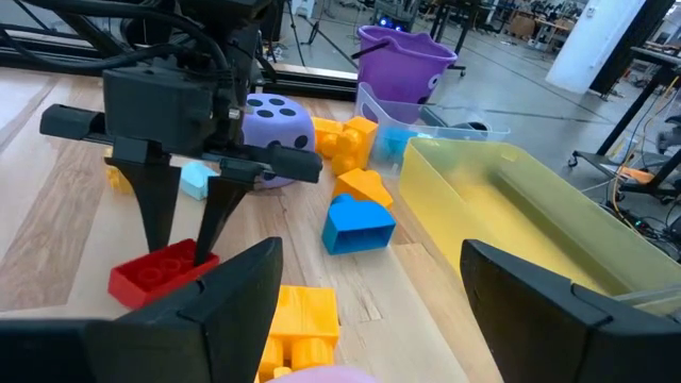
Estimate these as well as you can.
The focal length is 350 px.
- So which is further, pixel (371, 260) or pixel (394, 100)?
- pixel (394, 100)
- depth check: pixel (580, 65) beyond pixel (243, 229)?
- yes
- What distance is pixel (94, 252) from the camera at (cm)?
- 26.5 cm
- Give me the depth of pixel (483, 39). (Unit: cm)
- 599.4 cm
- What's the distance between pixel (243, 229) and pixel (387, 271) (cm)?
- 14.0 cm
- Estimate the real-world distance between pixel (580, 65) and pixel (394, 100). (Unit: cm)
- 555.9 cm
- How far is pixel (387, 271) from me, looking through this camera (cm)?
- 32.2 cm
